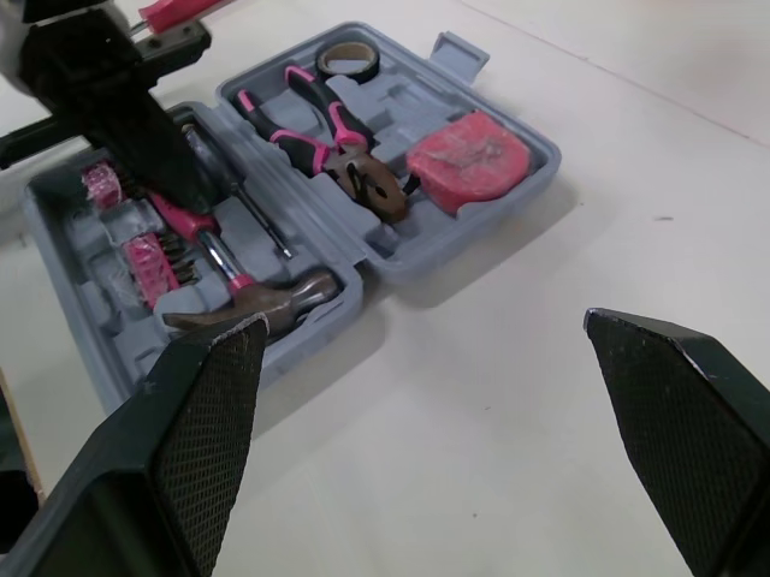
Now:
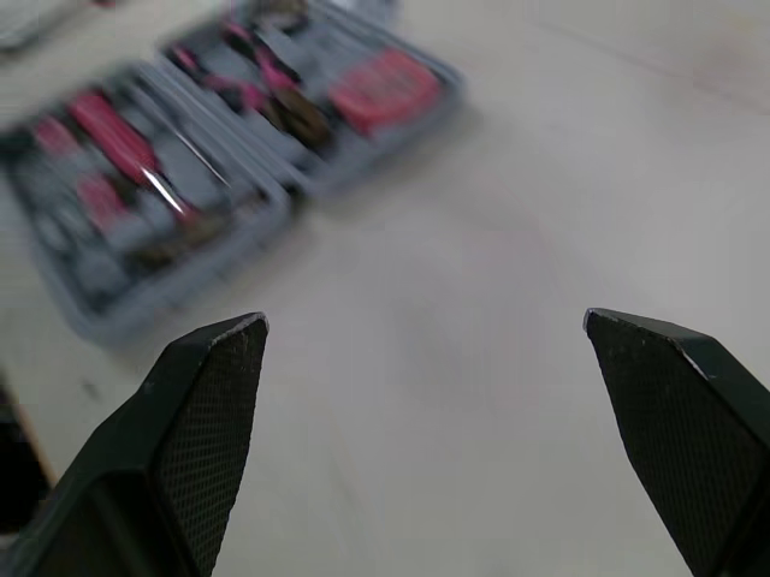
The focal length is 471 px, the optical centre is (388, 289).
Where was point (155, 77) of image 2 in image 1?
[216, 125]
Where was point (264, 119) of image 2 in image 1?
[334, 184]
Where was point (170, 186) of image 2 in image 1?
[226, 254]
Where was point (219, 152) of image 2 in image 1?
[283, 218]
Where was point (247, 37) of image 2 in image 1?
[315, 86]
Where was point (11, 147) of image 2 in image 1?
[59, 192]
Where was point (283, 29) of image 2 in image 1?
[353, 76]
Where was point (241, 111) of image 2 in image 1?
[309, 172]
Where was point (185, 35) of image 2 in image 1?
[248, 78]
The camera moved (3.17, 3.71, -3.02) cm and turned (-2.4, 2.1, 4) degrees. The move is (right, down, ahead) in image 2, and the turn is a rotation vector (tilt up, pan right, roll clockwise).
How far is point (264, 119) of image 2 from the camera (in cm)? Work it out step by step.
In image 1: (334, 184)
Lens distortion: small
Corrected for the turn = (334, 184) rotated by (2.4, -2.1, -4) degrees = (308, 167)
Disparity in y = 167 − 119 = 48 px
Pixels from centre = 167 − 289 = -122 px
Depth = (focal length × move down − pixels from centre × move ahead) ÷ disparity = (471 × 3.71 − (-122) × (-3.02)) ÷ 48 = (1747.41 − 368.44) ÷ 48 = 1378.97 ÷ 48 = 28.7 cm
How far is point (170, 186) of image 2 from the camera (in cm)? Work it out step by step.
In image 1: (226, 254)
Lens distortion: small
Corrected for the turn = (226, 254) rotated by (2.4, -2.1, -4) degrees = (203, 246)
Disparity in y = 246 − 186 = 60 px
Pixels from centre = 246 − 289 = -43 px
Depth = (focal length × move down − pixels from centre × move ahead) ÷ disparity = (471 × 3.71 − (-43) × (-3.02)) ÷ 60 = (1747.41 − 129.86) ÷ 60 = 1617.55 ÷ 60 = 27.0 cm
